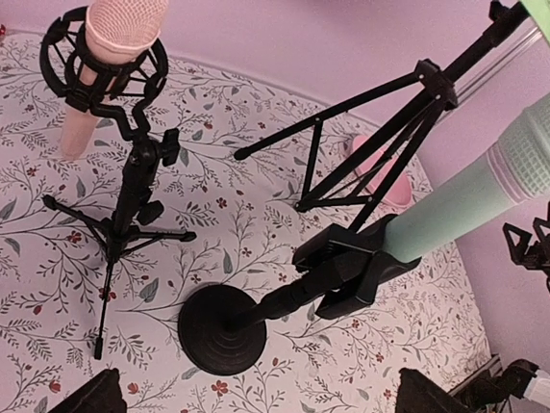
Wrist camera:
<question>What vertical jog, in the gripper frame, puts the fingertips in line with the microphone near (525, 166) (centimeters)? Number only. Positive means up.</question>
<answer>6.2</answer>
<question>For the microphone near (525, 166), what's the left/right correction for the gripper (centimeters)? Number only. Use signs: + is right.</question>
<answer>12.6</answer>
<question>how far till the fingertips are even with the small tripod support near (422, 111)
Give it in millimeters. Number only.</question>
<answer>297</answer>
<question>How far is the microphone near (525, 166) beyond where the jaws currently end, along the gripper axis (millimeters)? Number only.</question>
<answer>57</answer>
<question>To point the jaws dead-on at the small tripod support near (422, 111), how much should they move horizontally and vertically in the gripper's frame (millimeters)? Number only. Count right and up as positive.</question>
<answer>189, 65</answer>
